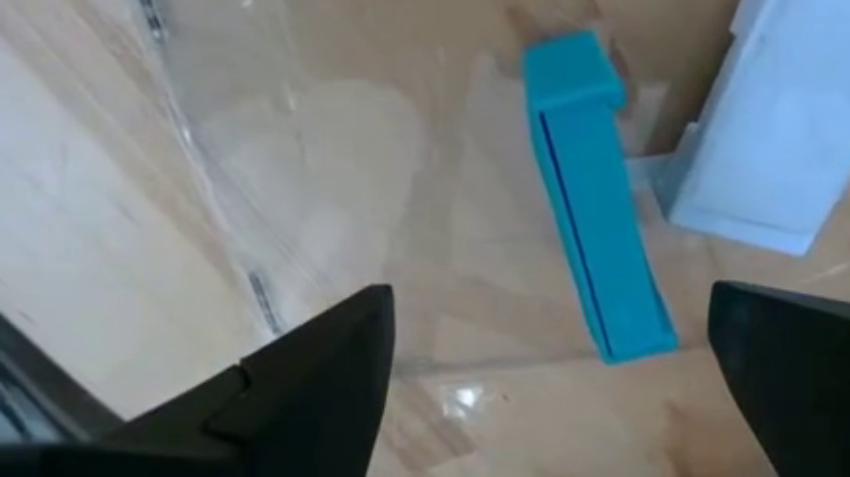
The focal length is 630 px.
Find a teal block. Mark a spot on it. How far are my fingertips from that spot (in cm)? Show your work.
Where the fingertips would meet: at (562, 314), depth ≈ 10.9 cm
Teal block: at (594, 199), depth ≈ 11.4 cm
Ahead = object depth − fingertip depth = 11.4 − 10.9 = 0.5 cm
Right of the fingertips ≈ 0.6 cm
Down from the fingertips ≈ -2.0 cm
Straight-line distance = √(ahead² + right² + down²) = √(0.5² + 0.6² + (-2.0)²) = 2.1 cm
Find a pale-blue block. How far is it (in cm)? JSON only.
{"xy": [804, 93], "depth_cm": 12.4}
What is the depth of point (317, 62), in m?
0.140
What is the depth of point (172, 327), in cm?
17.9
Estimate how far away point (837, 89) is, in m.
0.124
